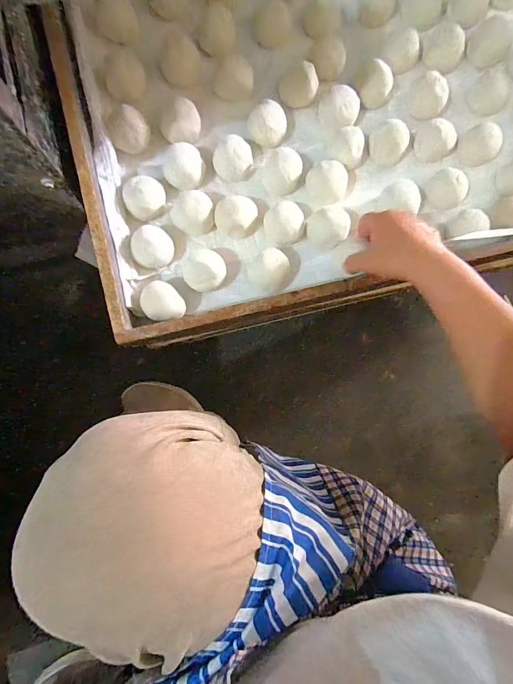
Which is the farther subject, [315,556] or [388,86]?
[388,86]

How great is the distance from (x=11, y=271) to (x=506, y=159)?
775 mm

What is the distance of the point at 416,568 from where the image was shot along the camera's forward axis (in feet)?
1.11

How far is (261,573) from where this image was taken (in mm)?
213

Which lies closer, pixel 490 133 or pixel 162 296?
pixel 162 296

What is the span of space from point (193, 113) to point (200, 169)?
8.1 centimetres

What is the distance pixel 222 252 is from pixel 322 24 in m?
0.37

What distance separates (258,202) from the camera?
478 millimetres

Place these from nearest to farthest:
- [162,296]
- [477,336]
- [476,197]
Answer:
[477,336] → [162,296] → [476,197]

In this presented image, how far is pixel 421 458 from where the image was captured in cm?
68.9

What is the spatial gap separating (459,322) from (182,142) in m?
0.40

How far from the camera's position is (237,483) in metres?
0.23

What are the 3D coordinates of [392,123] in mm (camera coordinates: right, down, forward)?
(184, -296, 457)

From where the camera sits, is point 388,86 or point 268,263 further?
point 388,86

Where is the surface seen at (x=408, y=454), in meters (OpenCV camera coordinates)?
(0.313, 0.232, 0.697)

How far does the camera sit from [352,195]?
497 millimetres

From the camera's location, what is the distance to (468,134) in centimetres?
49.4

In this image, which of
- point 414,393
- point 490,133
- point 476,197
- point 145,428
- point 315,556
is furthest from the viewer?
point 414,393

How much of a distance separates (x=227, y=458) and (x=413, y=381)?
0.57m

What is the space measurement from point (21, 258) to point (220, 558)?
0.56 m

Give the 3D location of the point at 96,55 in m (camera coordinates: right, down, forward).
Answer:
(-0.213, -0.382, 0.450)

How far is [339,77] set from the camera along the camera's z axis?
0.50 meters

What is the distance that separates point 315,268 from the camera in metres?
0.47
